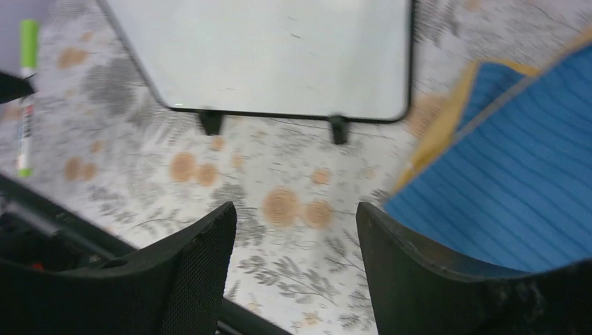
- distance from fingertips to the blue cloth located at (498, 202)? Use a full sentence.
- From the end effector fingertips to the blue cloth it is 17.2 centimeters.
- How far must I push the gripper forward so the fingertips line up with the green cap located at (29, 24)? Use a full sentence.
- In the pointing direction, the distance still to close between the jaws and the green cap located at (29, 24) is 18.9 centimeters.
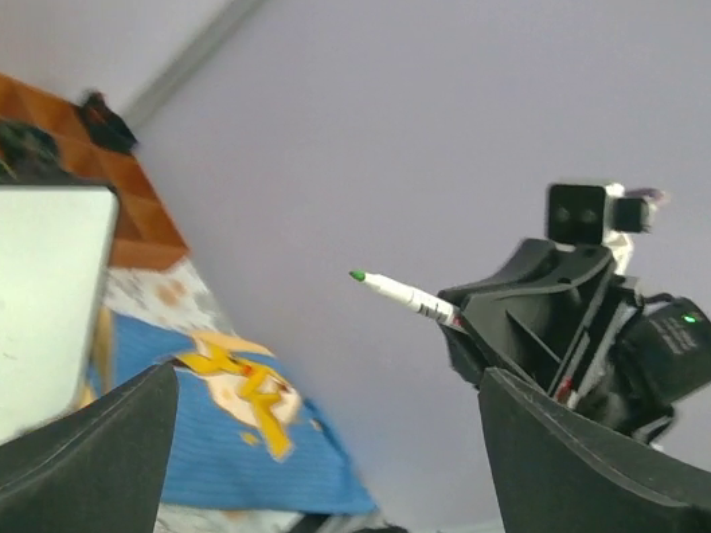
- distance from fingertips to the marker located at (430, 306)? Use a full sentence.
- From the end effector fingertips to the marker located at (430, 306) it is 12.4 centimeters.
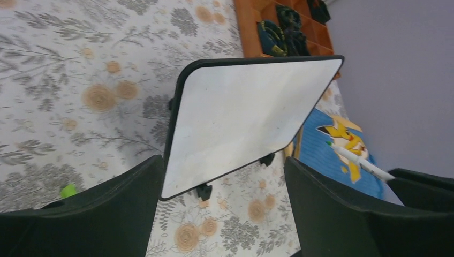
- distance from fingertips to the green-capped marker located at (70, 187)? Use a full sentence.
- From the end effector fingertips to the green-capped marker located at (70, 187) it is 22.4 centimeters.
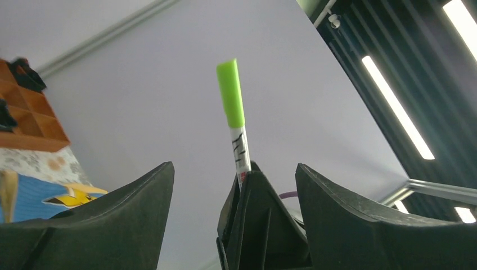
- distance from fingertips to the bright green marker cap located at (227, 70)? Use a full sentence.
- From the end effector fingertips to the bright green marker cap it is 5.8 centimeters.
